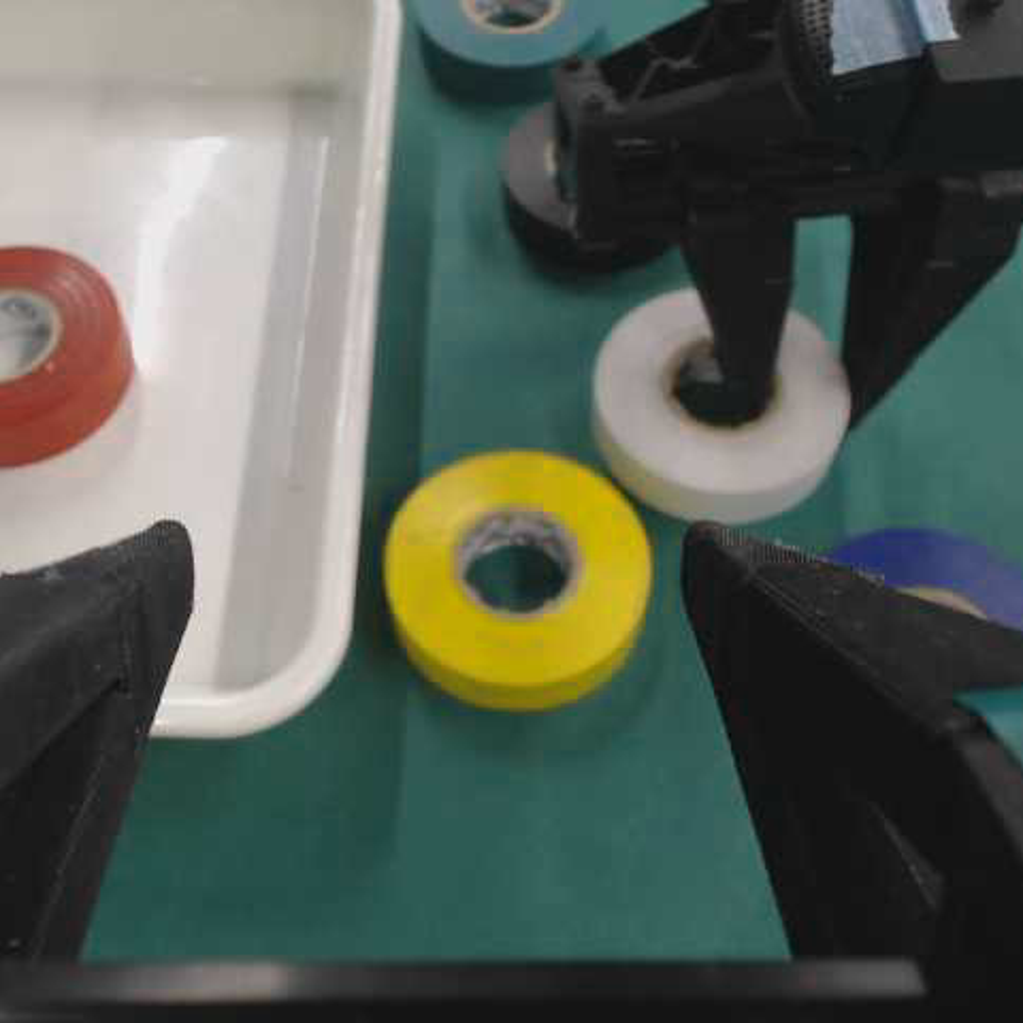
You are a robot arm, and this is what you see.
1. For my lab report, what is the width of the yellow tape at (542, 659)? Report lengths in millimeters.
73
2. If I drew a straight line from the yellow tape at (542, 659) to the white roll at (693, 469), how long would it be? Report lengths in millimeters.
76
